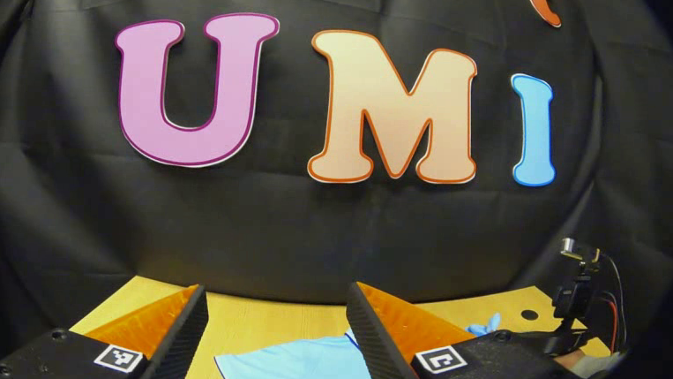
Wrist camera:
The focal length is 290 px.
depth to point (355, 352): 412 millimeters
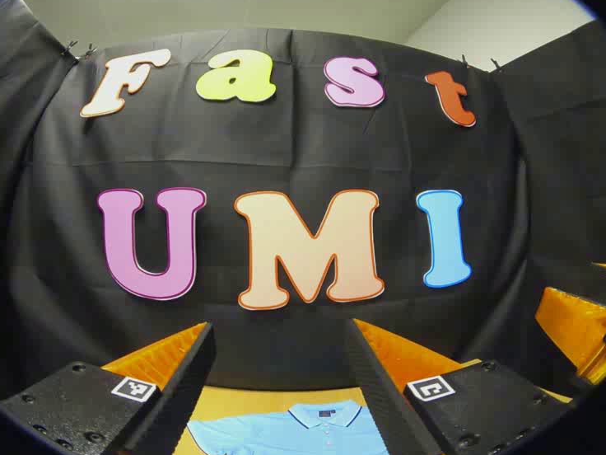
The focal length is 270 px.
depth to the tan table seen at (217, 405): 490 millimeters
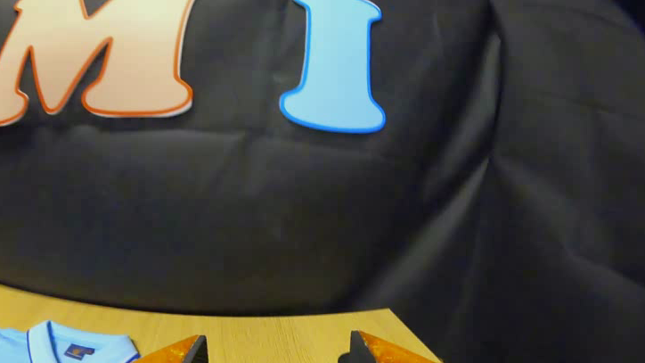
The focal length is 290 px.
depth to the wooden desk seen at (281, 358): 307 millimeters
